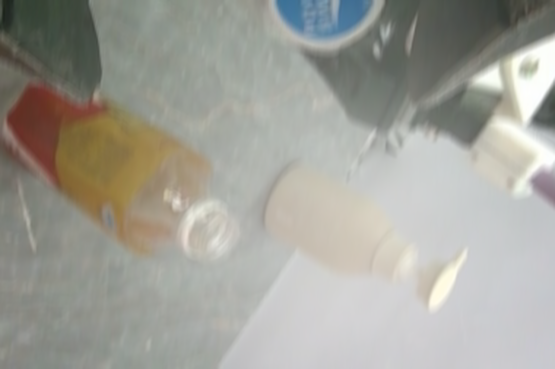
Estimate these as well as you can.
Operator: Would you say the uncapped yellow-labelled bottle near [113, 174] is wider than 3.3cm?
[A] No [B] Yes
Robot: [B]
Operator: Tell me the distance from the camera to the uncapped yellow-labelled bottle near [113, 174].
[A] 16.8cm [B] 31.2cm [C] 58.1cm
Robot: [B]
